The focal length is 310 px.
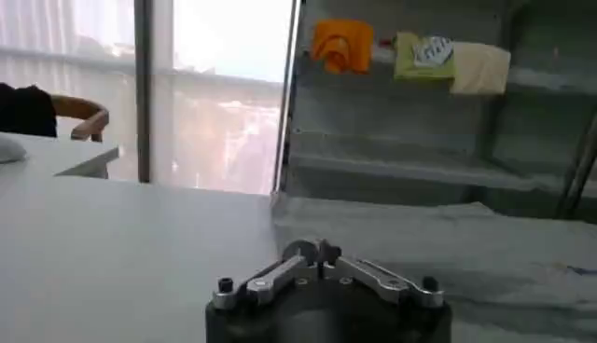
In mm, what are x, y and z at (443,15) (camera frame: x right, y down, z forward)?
(608, -675, 1289)

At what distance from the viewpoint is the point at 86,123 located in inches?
43.40

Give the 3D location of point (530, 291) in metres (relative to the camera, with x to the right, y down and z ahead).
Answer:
(0.240, 0.121, 0.317)

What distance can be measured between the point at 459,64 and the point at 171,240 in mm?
992

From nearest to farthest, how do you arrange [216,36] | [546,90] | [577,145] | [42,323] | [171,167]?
[42,323], [577,145], [546,90], [216,36], [171,167]

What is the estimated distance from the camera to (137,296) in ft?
0.783

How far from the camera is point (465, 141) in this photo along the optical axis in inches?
55.98

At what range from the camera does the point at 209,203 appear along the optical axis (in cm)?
41.9

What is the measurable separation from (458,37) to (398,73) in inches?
23.86

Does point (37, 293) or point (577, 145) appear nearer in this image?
point (37, 293)

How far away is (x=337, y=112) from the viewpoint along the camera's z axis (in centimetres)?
134.8

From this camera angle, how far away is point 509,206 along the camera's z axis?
4.034 feet

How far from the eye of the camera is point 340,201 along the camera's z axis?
1.594 ft

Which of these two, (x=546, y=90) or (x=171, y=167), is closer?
(x=546, y=90)

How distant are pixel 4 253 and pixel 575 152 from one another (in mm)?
1381

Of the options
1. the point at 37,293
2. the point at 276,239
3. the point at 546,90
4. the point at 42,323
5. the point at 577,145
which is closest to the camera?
the point at 42,323

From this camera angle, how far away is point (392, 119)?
4.506 ft

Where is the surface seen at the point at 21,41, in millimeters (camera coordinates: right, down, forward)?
(-1306, -630, 1443)

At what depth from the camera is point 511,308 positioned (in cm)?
28.8

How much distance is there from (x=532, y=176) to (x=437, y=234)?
981 millimetres

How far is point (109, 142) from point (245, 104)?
0.745 metres

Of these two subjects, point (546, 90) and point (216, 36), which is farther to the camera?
point (216, 36)

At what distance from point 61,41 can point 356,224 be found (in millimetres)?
1740
